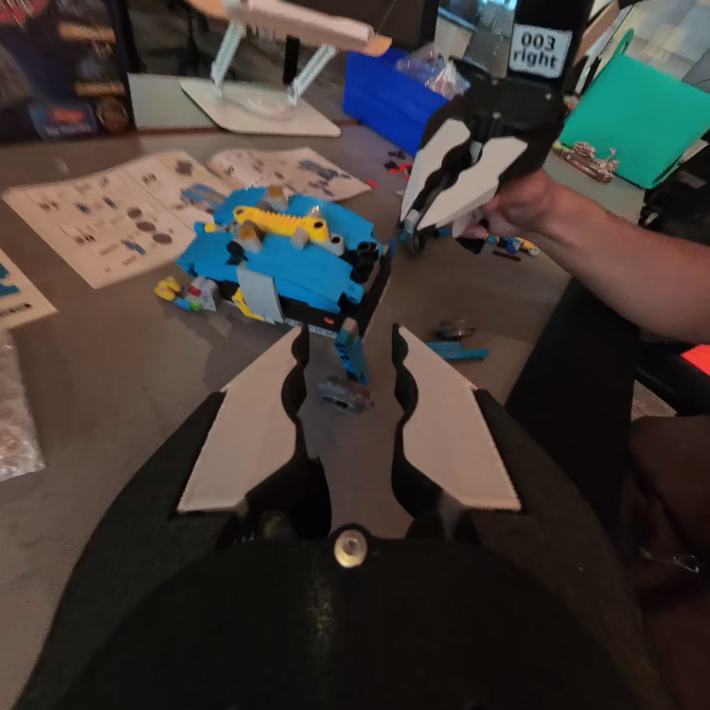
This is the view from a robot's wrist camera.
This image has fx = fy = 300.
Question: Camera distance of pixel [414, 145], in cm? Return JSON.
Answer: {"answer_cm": 57.2}

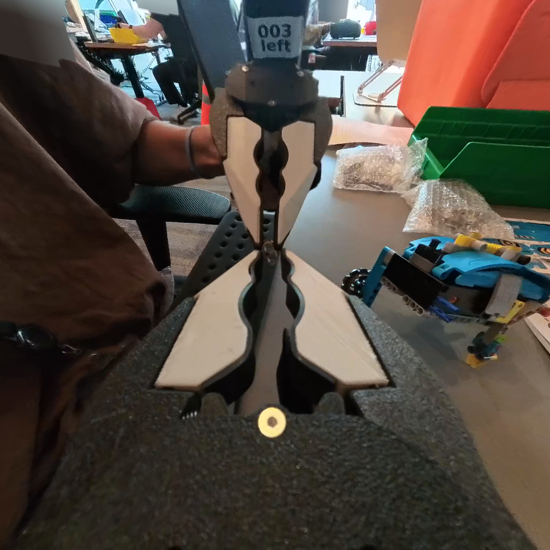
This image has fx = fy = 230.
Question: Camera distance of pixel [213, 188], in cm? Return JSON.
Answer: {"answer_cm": 172.7}

